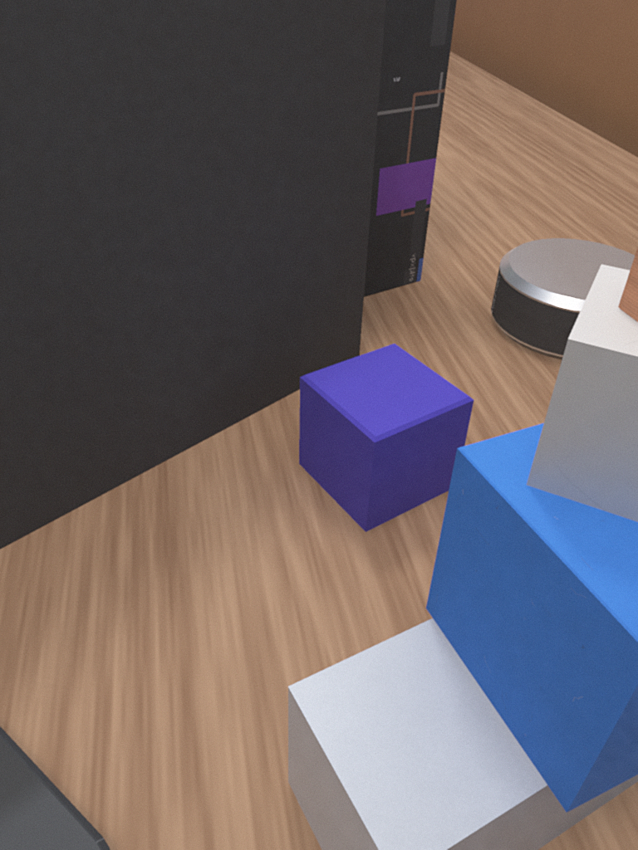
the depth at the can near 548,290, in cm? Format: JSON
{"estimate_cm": 34.8}

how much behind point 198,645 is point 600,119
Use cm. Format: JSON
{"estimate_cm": 53.1}

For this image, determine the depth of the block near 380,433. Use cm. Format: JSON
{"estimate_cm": 23.5}

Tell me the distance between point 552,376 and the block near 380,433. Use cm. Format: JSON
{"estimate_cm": 15.2}

